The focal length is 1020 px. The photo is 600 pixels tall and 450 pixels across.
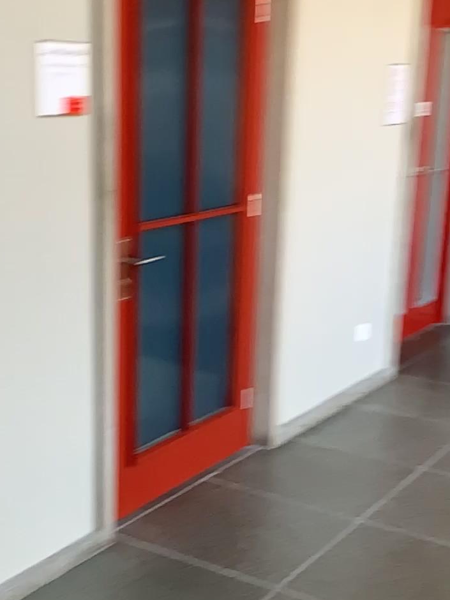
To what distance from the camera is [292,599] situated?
324cm

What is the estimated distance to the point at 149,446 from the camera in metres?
3.92

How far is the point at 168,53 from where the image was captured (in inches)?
145

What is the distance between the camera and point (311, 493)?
4.11 metres

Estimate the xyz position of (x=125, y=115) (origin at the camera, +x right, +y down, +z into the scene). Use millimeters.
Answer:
(-334, -613, 3406)

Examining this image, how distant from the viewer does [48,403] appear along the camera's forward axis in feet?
10.6

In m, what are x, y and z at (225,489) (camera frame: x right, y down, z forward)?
(0.00, 0.77, 4.09)

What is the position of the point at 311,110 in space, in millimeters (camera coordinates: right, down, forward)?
(372, -815, 4477)

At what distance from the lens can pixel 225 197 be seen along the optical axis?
440 centimetres

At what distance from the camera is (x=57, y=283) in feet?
10.5

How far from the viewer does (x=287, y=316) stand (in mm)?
4613

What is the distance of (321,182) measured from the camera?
4.63 m
